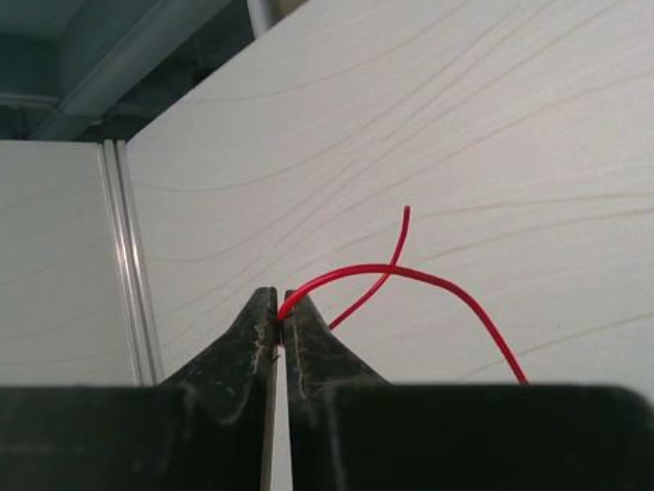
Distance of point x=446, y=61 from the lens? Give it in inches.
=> 17.7 inches
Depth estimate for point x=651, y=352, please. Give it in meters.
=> 0.366 meters
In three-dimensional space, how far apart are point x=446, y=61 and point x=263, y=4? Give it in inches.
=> 12.6 inches
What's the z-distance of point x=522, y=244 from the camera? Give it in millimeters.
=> 419 millimeters
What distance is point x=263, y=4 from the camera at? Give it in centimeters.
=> 67.2 centimeters
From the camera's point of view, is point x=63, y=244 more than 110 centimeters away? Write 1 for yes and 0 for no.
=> 0
